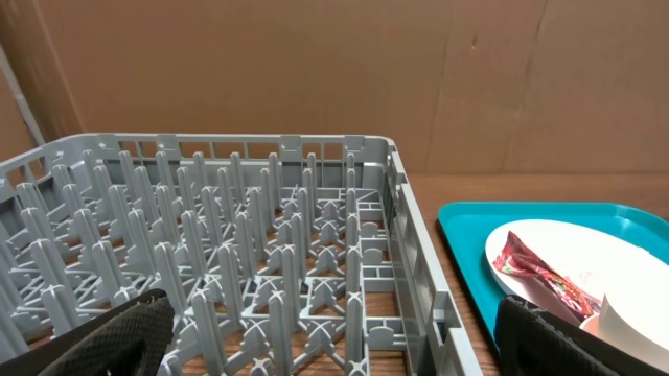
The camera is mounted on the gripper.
Measured from the camera, the plate at column 605, row 245 is 16 in away.
Looking at the point at column 212, row 77 and the point at column 86, row 245, what sits nearer the lens is the point at column 86, row 245.
In this photo, of the point at column 444, row 147 and the point at column 413, row 256, the one closer to the camera is the point at column 413, row 256.
The depth at the point at column 603, row 38 is 21 in.
In camera coordinates, the point at column 275, row 224 has a depth of 18 in.
The point at column 434, row 233 sits 18 in from the camera.
The plate at column 605, row 245 and the point at column 212, row 77 are 24 in apart.
